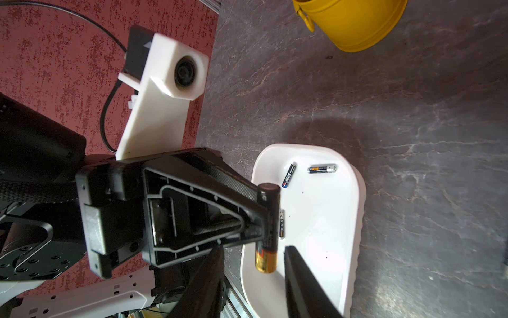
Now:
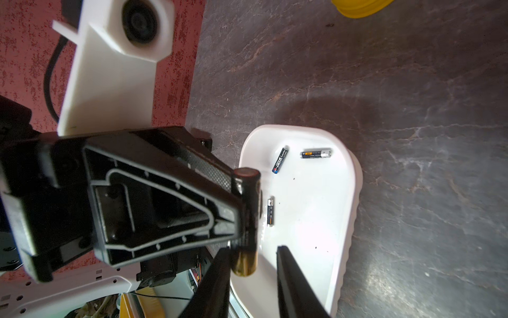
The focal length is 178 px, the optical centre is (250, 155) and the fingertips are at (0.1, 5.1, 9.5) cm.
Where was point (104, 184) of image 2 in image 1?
[158, 197]
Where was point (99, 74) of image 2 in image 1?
[151, 112]
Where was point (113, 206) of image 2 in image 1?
[161, 215]
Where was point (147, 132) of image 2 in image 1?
[184, 155]
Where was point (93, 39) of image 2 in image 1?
[151, 87]
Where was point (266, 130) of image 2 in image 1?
[276, 148]
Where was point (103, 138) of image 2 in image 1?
[157, 161]
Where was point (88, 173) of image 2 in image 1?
[145, 188]
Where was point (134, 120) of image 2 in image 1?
[169, 145]
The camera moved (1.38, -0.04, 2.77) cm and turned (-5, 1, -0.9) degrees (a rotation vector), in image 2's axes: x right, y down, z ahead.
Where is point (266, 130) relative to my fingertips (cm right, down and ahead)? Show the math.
In image 1: (276, 148)
Lens distortion: small
Corrected for the turn = (276, 148) rotated by (5, -1, 0.9) degrees = (273, 133)
Shift in x = 273 - 266 = 7 px, too small to triangulate
Depth by eye ≈ 24.3 cm
Right of the camera ≈ 2.2 cm
Down from the camera ≈ -3.2 cm
From the fingertips = (right, down, depth) - fingertips = (2.2, -3.2, 24.3) - (0.1, 5.1, 9.5) = (2.1, -8.3, 14.8) cm
Between the fingers? no
